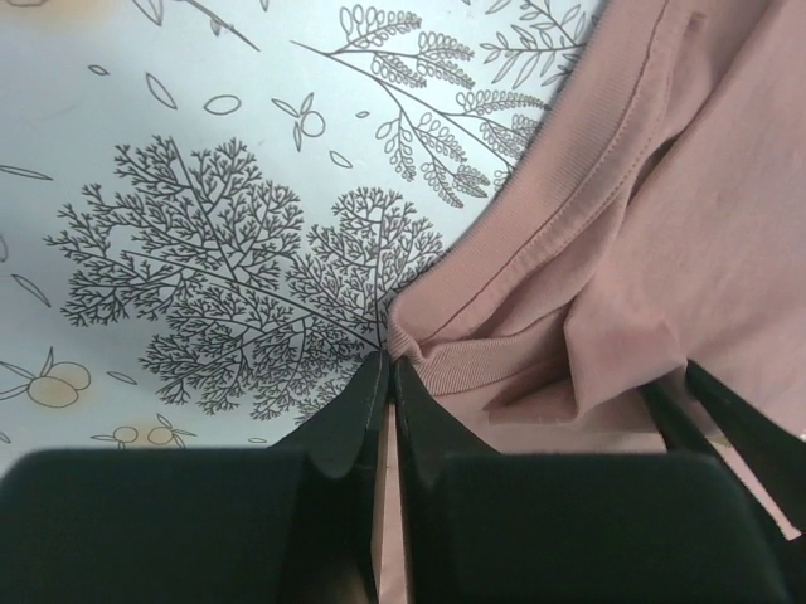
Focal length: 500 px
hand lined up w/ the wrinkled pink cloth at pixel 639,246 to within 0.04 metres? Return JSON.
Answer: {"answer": false}
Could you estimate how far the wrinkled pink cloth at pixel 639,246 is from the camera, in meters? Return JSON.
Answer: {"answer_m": 0.169}
